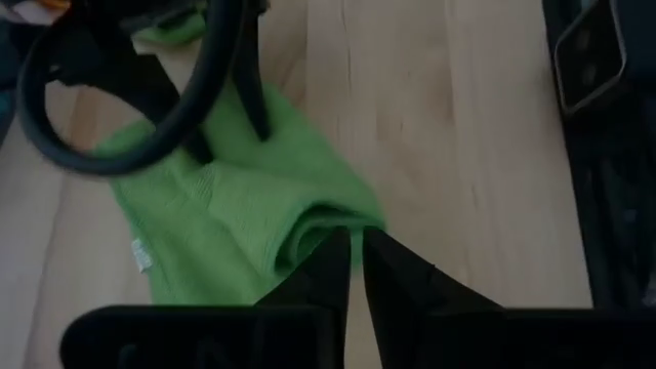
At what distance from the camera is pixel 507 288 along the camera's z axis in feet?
0.570

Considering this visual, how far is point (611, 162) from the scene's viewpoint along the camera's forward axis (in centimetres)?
17.2

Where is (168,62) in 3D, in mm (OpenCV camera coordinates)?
(-123, -95, 250)

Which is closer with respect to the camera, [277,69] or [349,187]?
[349,187]

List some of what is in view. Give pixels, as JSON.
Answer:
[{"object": "green towel", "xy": [333, 221]}]

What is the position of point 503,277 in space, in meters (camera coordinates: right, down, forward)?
(0.092, 0.048, 0.176)

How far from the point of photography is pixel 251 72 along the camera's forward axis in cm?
18.7

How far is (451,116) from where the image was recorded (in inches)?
7.93

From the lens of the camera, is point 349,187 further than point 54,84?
No

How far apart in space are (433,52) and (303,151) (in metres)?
0.106

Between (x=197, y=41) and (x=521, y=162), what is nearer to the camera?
(x=521, y=162)

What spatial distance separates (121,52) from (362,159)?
14.2cm

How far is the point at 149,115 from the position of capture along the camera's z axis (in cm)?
18.6

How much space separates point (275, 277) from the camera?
0.163 m

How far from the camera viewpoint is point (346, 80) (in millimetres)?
220

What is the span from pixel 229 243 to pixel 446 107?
0.153 metres

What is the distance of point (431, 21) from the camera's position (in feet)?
0.720

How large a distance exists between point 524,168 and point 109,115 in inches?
11.33
